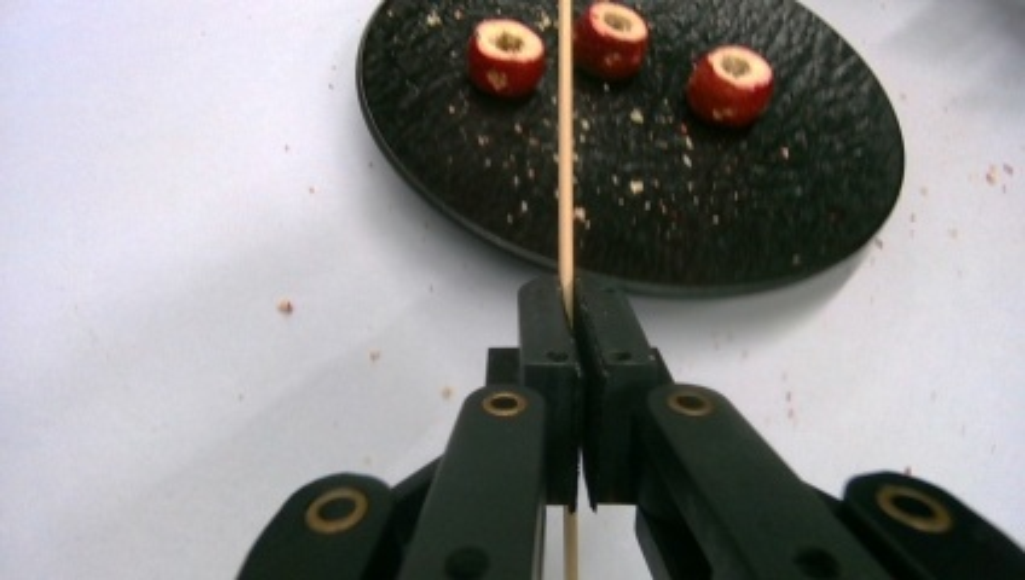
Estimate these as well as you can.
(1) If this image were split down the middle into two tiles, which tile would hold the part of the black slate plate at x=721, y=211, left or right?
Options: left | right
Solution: right
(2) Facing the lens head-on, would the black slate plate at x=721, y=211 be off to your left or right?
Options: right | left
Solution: left
